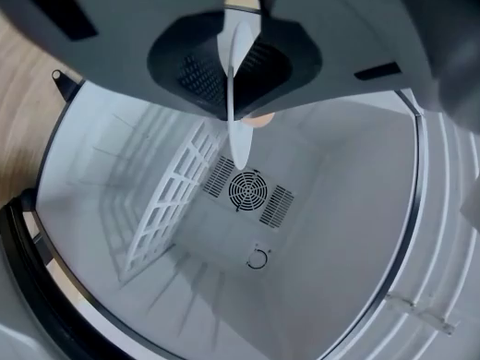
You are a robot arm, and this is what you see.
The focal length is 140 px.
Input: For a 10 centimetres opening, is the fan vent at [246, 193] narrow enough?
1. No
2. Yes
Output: 2
